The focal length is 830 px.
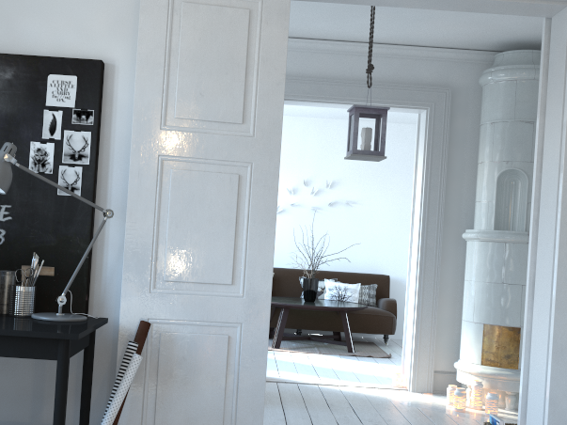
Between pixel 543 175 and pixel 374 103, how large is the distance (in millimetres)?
2939

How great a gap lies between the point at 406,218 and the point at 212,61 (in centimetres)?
750

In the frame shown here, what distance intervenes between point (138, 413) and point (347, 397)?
3.02 m

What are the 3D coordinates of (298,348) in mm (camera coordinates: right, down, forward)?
(164, 1498, 9158)

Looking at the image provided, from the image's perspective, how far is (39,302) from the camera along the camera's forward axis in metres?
3.69

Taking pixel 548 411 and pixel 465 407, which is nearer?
pixel 548 411

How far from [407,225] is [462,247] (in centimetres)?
400

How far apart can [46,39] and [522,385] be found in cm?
280

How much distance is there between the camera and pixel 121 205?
3.79m

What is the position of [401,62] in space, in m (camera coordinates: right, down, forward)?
(0.96, -1.23, 6.95)

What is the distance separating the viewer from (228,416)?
3685 millimetres

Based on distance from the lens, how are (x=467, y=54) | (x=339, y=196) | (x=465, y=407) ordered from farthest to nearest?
(x=339, y=196)
(x=467, y=54)
(x=465, y=407)

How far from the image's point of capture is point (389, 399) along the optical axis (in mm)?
6403

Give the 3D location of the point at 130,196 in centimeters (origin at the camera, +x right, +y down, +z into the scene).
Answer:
(-67, -7, 361)

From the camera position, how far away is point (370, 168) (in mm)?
10912

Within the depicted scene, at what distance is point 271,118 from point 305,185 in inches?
280

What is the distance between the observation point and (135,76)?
363 cm

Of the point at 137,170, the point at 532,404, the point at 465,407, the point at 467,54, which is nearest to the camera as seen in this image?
the point at 137,170

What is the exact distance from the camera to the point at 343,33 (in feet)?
21.6

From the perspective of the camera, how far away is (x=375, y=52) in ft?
22.6

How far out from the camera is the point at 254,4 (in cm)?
376

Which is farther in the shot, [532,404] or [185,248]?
[532,404]
